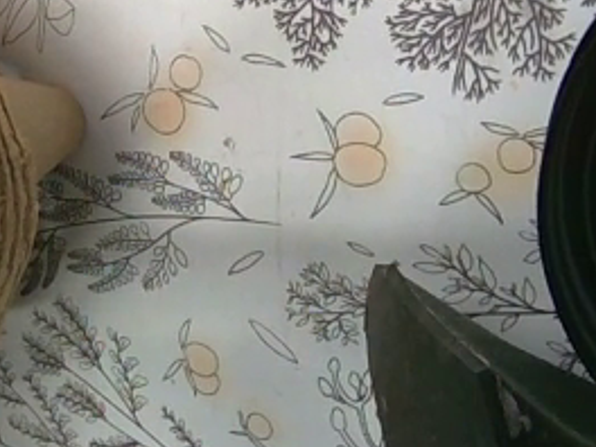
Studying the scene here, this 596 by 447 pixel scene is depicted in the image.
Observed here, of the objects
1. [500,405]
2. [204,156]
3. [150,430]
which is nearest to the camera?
[500,405]

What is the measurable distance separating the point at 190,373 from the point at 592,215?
0.115 meters

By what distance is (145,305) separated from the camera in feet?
0.710

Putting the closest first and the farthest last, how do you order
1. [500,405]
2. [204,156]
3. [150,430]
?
[500,405]
[204,156]
[150,430]

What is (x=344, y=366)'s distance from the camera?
0.638 feet

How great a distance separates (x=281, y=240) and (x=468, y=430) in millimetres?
93

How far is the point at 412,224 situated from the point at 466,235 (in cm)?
1.1

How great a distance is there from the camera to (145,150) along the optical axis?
0.203 metres

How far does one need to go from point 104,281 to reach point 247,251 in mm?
44

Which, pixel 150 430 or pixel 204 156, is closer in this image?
pixel 204 156

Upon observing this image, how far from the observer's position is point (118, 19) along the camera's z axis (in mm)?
196

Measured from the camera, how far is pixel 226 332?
207 millimetres

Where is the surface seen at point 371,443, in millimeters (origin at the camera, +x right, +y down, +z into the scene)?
(15, 47, 197)

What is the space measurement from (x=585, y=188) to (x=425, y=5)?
0.052 m

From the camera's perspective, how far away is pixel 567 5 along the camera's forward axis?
154mm

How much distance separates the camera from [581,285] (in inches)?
5.21

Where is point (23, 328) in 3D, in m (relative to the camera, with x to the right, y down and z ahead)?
(-0.076, 0.029, 0.240)

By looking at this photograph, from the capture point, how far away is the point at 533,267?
170 millimetres

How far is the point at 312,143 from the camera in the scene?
0.600 feet

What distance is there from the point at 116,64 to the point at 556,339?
0.358 feet

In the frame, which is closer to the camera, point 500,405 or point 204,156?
point 500,405

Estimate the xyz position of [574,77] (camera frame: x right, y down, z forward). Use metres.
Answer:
(0.037, -0.020, 0.127)

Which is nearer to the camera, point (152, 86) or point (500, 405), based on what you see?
point (500, 405)
